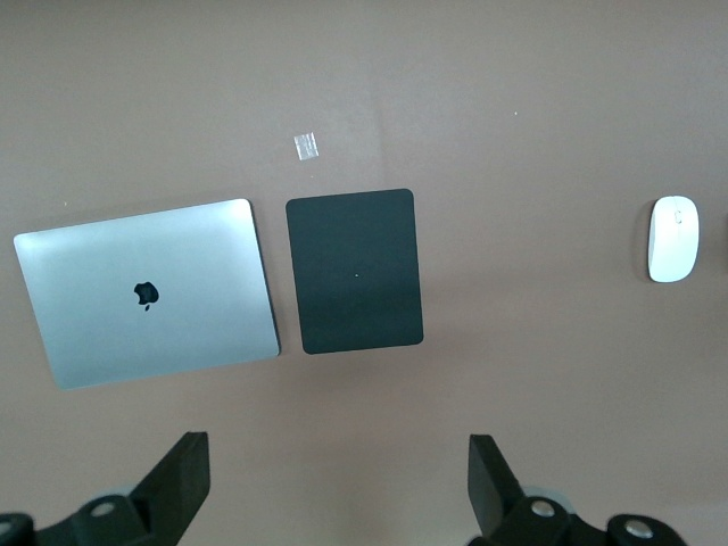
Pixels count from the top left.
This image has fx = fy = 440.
Measure the straight-line distance from pixel [170, 99] to pixel [192, 245]. Measure in m.
0.179 m
How far away does pixel [192, 245] sit from the point where this was shot, in m?
0.557 m
How far are pixel [389, 529] and pixel [560, 356] from each other, in m?
0.354 m
whats closer to the camera pixel [339, 503] or pixel [30, 145]
pixel [30, 145]
depth of pixel [457, 380]
Measure in m.
0.607 m
Pixel [389, 529] — depth, in m?
0.646 m
